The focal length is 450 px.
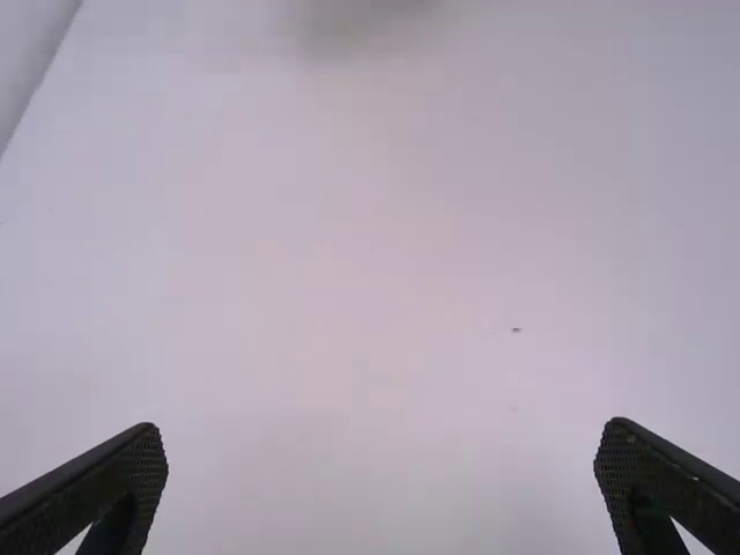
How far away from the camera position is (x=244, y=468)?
0.725ft

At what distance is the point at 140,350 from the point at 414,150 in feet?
0.67

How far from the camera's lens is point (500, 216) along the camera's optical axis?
0.805 ft

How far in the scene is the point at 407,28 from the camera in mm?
324

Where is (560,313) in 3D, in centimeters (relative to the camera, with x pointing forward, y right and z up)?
(21.7, 8.7, -1.5)

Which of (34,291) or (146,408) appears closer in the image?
(146,408)

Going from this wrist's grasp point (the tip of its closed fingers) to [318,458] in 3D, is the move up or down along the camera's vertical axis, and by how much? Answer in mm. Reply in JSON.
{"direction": "down", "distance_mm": 50}

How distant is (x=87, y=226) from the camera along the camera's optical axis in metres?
0.32

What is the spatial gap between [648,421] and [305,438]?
0.15m

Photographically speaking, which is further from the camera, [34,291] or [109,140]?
[109,140]

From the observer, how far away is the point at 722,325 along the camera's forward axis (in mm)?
198

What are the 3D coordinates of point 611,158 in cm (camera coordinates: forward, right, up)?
(24.5, 12.6, 6.7)

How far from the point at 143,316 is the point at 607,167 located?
281 mm

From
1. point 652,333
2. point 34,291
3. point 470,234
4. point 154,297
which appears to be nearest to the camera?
point 652,333

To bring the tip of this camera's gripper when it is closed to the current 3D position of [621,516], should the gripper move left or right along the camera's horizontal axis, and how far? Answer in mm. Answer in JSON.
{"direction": "right", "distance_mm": 46}

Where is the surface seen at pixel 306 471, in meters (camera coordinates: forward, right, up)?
(0.214, -0.035, -0.090)

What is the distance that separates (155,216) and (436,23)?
0.24 meters

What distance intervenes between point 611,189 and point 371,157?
138mm

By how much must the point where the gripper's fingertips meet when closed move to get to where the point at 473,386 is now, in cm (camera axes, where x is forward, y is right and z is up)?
(11.8, 4.3, -1.5)

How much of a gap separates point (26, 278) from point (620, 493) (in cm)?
37.3

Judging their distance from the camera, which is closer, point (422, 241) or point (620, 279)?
point (620, 279)

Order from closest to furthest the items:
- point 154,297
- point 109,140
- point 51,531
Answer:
1. point 51,531
2. point 154,297
3. point 109,140

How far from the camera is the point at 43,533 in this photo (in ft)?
0.20

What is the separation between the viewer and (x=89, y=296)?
0.955ft

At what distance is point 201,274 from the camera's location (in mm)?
276

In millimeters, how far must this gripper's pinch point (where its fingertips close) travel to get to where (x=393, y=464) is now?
122

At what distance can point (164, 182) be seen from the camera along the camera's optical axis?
317 mm
